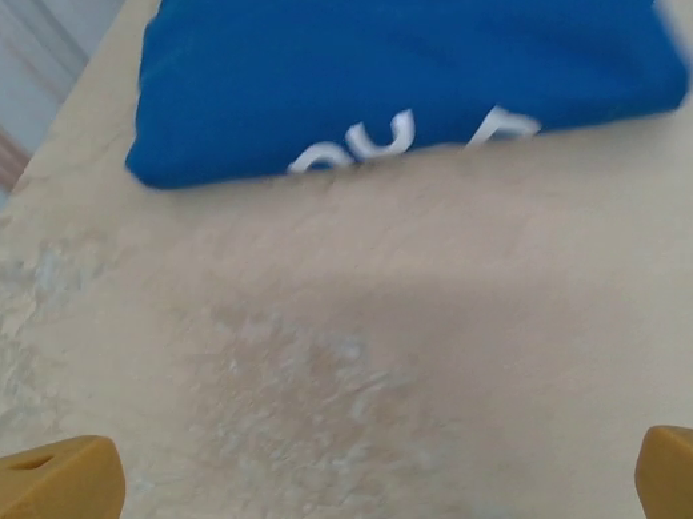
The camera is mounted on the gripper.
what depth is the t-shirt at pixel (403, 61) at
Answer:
Depth: 236 mm.
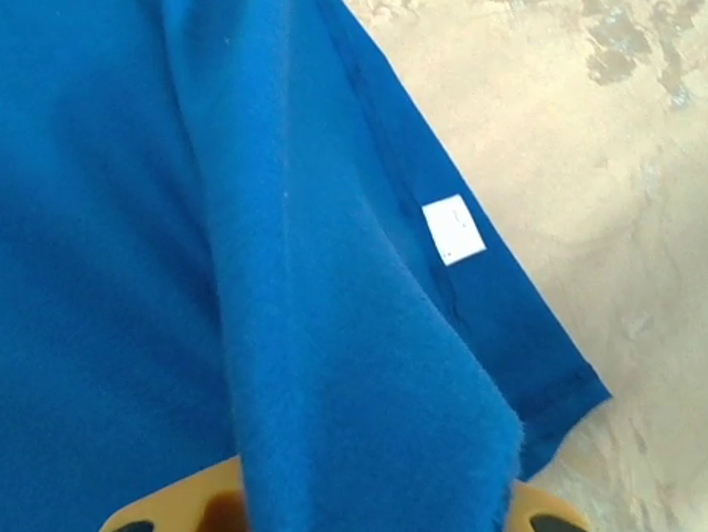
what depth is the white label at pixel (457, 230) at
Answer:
Depth: 309 mm.
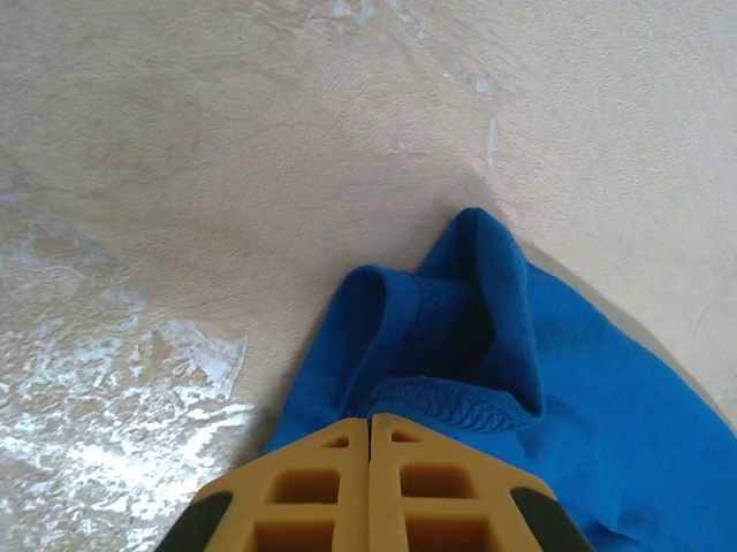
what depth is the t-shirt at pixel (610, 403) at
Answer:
Depth: 180 mm.
